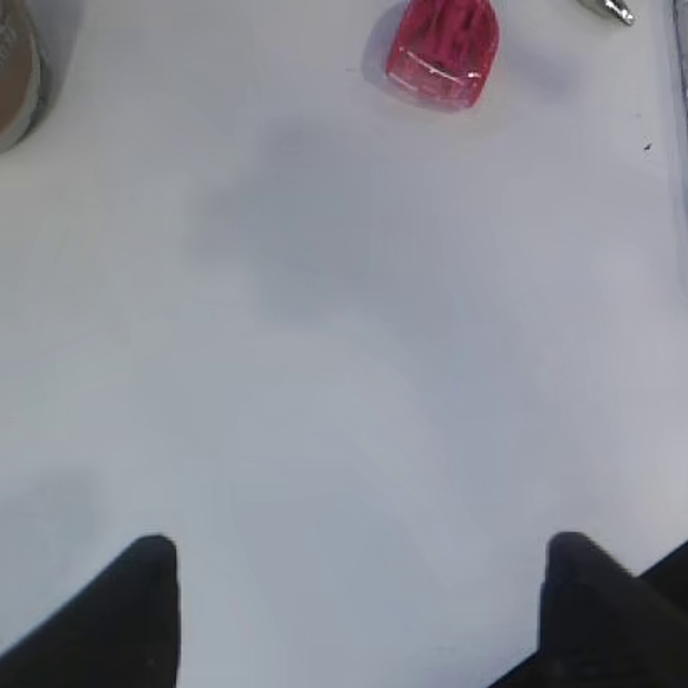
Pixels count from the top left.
Query: Specify the displacement of the fingertips to the pink pencil sharpener, resolved along the gripper's left-right, up-down and forward-back axes. In cm, please. Answer in JSON. Use signs: + is right and down and forward.
Result: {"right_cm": 3.1, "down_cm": -7.5, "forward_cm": 21.9}
